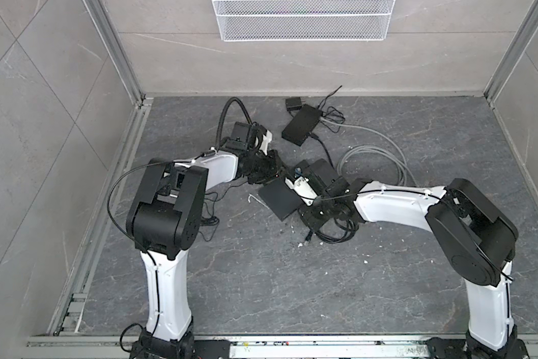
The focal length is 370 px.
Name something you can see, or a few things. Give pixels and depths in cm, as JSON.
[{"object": "black power adapter with cable", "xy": [293, 104], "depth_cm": 120.0}, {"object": "long black ethernet cable", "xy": [311, 133], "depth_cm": 112.4}, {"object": "white wire mesh basket", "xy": [243, 13], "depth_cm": 95.9}]
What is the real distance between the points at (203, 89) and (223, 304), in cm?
69.8
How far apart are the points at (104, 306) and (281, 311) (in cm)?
39.2
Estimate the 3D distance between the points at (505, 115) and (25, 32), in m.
1.347
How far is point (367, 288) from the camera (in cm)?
84.4
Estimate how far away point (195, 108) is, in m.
1.214
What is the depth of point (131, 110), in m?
1.259
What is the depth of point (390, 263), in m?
0.882
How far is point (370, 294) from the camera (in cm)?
83.5
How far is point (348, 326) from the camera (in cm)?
79.6
